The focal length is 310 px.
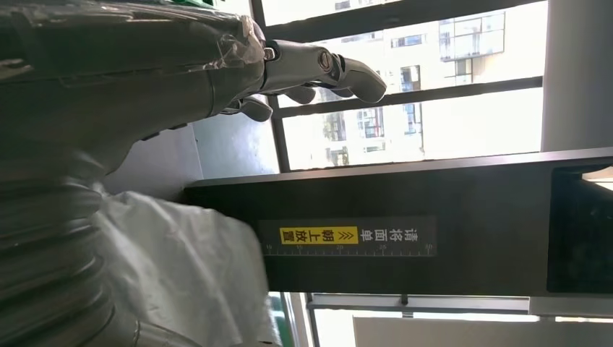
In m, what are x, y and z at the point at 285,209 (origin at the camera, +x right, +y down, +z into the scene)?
(-0.027, 0.039, 0.370)

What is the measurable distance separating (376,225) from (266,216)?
0.13 metres

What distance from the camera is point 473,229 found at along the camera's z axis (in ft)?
1.07

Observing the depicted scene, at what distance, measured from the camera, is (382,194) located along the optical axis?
0.34 meters

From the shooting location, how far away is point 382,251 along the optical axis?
354 mm

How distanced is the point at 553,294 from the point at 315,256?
0.841 feet

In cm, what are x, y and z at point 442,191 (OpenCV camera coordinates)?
(14.2, 1.6, 32.7)

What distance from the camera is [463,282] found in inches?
13.45

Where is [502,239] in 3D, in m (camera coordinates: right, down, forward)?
(0.204, 0.066, 0.323)

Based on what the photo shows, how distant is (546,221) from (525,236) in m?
0.03

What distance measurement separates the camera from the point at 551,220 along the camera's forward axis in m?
0.31

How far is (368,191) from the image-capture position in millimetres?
344

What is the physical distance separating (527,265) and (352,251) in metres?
0.18

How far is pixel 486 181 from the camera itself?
31.5 cm

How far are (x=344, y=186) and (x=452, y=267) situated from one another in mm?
148

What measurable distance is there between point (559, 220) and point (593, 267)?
2.39 inches

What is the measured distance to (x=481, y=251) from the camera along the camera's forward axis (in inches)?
13.00

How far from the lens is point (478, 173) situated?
0.32 meters
